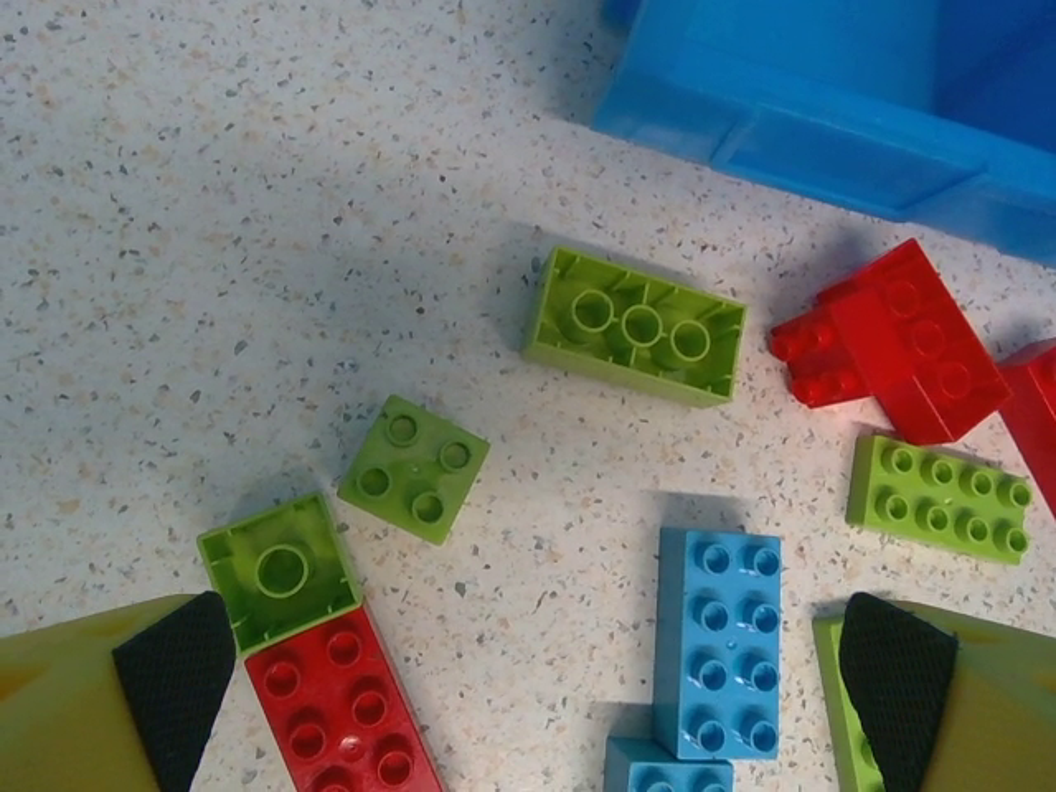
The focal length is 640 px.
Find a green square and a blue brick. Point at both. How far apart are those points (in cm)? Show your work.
Green square: at (416, 466), depth ≈ 17.5 cm
Blue brick: at (716, 667), depth ≈ 18.2 cm
Difference across the image ≈ 10.2 cm
Depth difference = 18.2 - 17.5 = 0.7 cm
Distance = sqrt(difference across the image^2 + depth difference^2) = sqrt(10.2^2 + 0.7^2) = 10.2 cm
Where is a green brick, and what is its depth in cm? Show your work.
Pixel: (617, 325)
Opposite edges: (540, 301), (737, 359)
Size in pixels = sqrt((737 - 540)^2 + (359 - 301)^2) = 205 px
True size ≈ 6.3 cm
Depth = focal length * true size / size in pixels = 640 * 6.3 / 205 = 19.7 cm
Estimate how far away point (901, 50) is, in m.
0.26
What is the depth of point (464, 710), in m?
0.19
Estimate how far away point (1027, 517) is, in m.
0.24
